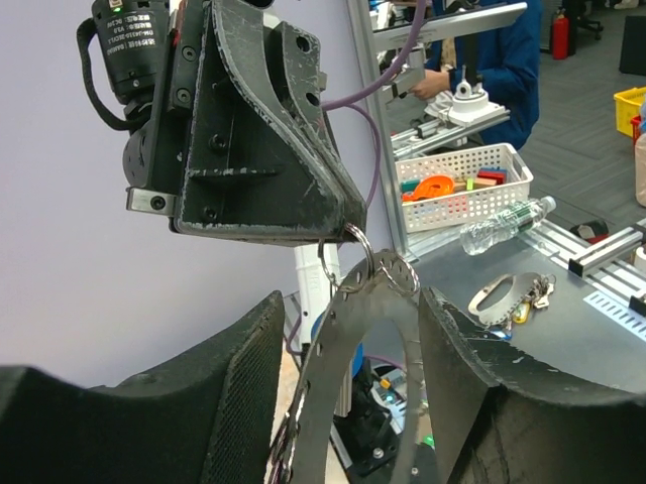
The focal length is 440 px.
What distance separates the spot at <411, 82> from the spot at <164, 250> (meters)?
~0.62m
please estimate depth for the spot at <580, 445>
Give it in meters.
~0.04m
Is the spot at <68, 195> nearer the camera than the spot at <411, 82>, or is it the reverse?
the spot at <68, 195>
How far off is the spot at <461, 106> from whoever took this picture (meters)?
~1.35m
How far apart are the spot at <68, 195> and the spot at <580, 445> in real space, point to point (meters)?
~0.76m
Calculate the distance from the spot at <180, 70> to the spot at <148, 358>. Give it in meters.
~0.77m
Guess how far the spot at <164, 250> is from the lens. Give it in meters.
~0.76m
